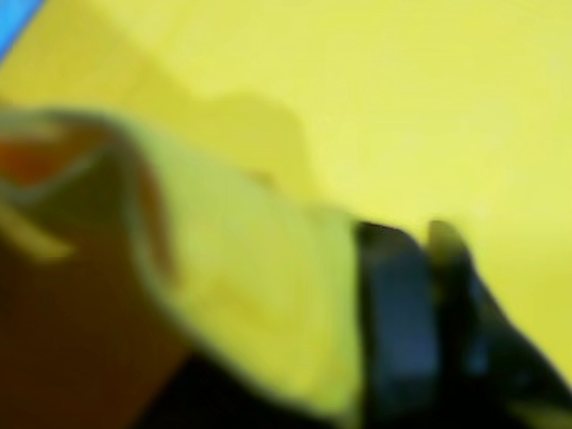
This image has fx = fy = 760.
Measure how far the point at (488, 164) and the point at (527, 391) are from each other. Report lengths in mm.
~108 mm

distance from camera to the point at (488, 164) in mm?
~182 mm

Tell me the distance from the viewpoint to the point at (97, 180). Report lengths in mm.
~126 mm

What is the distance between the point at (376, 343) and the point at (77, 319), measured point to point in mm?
~58 mm

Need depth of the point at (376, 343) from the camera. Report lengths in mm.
~89 mm

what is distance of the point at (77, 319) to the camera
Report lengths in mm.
~127 mm

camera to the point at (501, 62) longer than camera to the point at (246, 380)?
yep

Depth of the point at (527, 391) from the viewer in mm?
~82 mm

